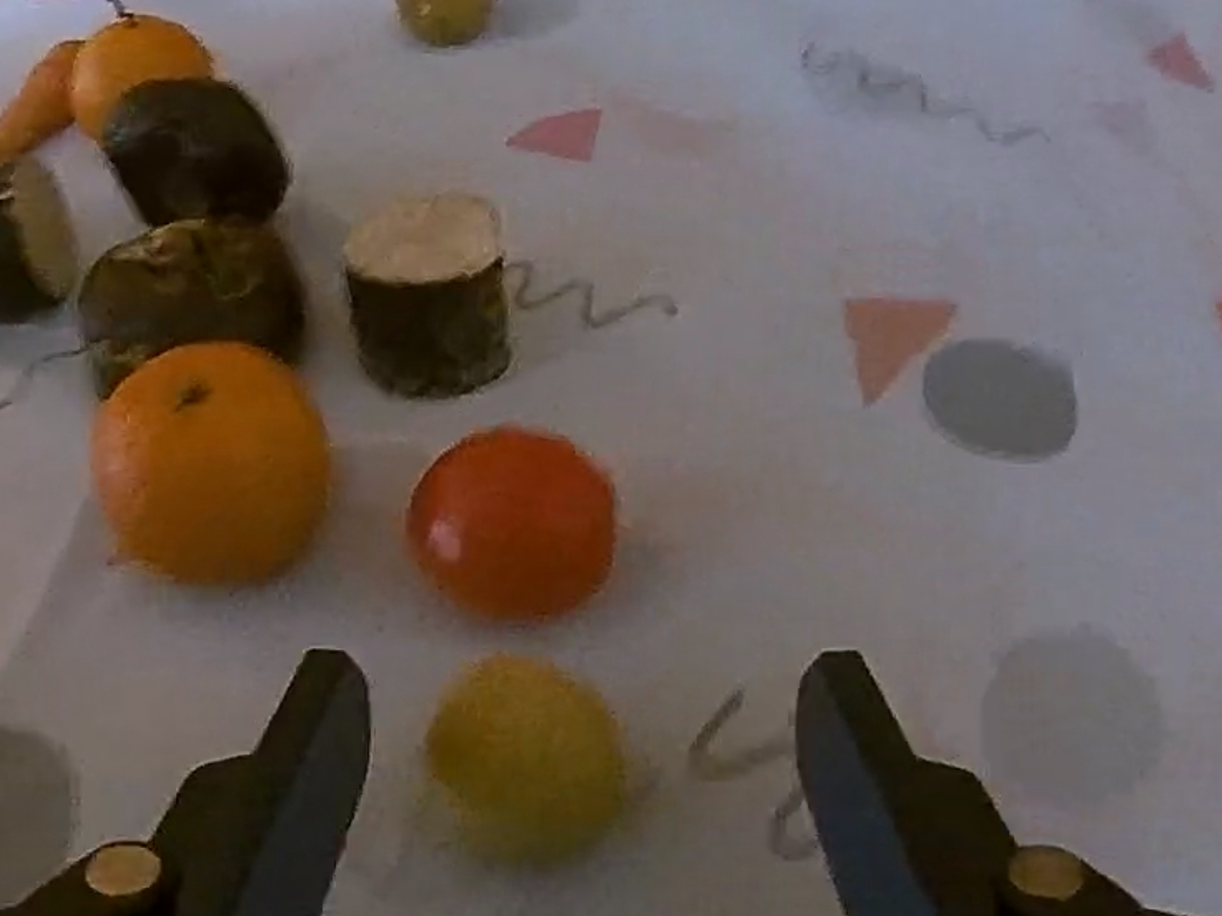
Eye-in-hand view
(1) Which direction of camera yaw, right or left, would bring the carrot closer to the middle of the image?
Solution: left
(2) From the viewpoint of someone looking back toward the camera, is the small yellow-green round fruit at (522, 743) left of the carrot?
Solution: yes
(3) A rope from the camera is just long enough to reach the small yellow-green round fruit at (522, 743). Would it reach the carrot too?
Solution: no
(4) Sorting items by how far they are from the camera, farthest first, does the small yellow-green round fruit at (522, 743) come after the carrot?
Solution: yes
